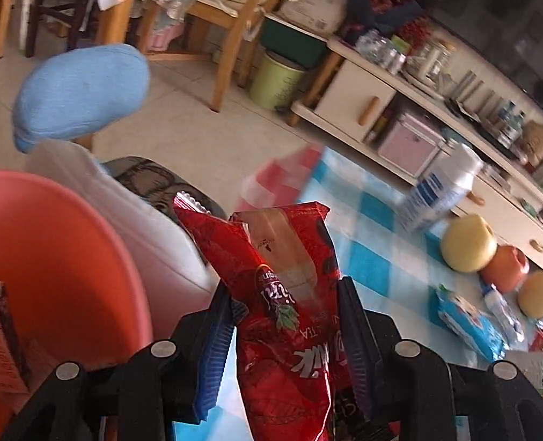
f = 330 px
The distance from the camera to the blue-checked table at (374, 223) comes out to 15.7 inches.
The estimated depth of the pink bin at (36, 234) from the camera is 7.4 inches.
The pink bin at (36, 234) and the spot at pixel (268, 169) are 17.0 inches apart.
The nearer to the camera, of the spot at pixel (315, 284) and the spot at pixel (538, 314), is the spot at pixel (315, 284).
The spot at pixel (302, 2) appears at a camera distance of 48.2 inches.
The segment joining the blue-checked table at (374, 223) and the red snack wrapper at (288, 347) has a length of 12.9 inches.
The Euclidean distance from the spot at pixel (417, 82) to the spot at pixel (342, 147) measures 18.2 inches.
